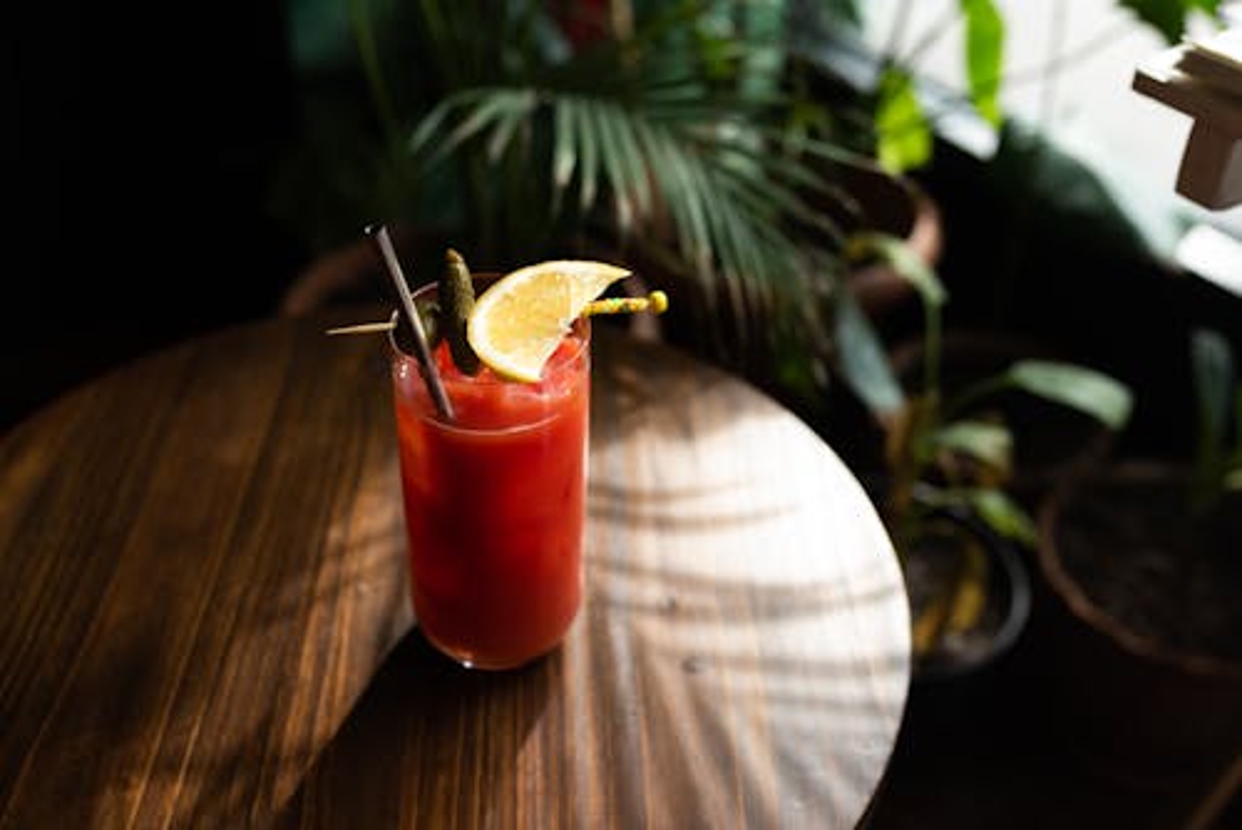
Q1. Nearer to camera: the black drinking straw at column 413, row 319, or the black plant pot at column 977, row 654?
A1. The black drinking straw is closest.

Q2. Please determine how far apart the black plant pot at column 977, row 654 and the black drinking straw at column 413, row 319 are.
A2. Around 56 cm.

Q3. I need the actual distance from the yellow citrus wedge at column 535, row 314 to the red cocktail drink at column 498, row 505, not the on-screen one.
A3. Just about 7 cm.

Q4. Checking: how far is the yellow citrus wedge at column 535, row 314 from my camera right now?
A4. 69 cm or so.

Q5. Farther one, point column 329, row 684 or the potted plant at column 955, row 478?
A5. Farther: the potted plant at column 955, row 478

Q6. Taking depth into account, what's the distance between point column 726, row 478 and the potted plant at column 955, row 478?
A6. It comes to 38 cm.

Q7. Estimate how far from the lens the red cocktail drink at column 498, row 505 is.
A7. Depth: 70 cm.

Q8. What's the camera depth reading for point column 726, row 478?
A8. Estimated at 83 cm.

